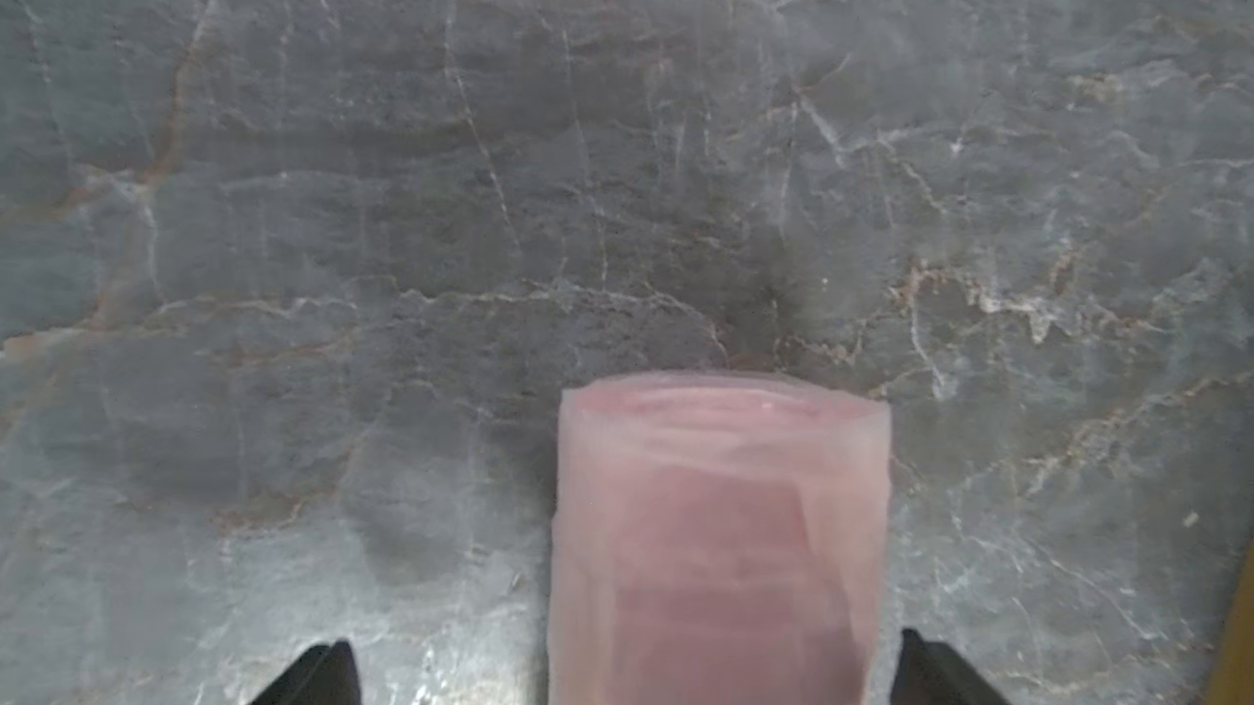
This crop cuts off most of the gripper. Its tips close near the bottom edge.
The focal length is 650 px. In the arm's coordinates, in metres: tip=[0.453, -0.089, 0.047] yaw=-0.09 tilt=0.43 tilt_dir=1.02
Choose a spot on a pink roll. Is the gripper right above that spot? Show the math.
Pink roll: at (714, 581)
Going straight down, the gripper lands at: (616, 687)
Gap right in the image ≈ 0.012 m
Gap up in the image ≈ 0.018 m
Image right, in the arm's axes = (cos(yaw), sin(yaw)) = (cos(-0.09), sin(-0.09)) = (0.996, -0.090)
Image up, in the arm's axes = (-sin(yaw), cos(yaw)) = (0.090, 0.996)
Move = gap right × image right + gap up × image up = 0.012 × (0.996, -0.090) + 0.018 × (0.090, 0.996) = (0.014, 0.017) m
Goal = tip + move = (0.453, -0.089) + (0.014, 0.017) = (0.467, -0.072) m
Distance to move = √(0.014² + 0.017²) = 0.022 m
Lined up (within 0.02 m)? 0.022 ≥ 0.02, so no
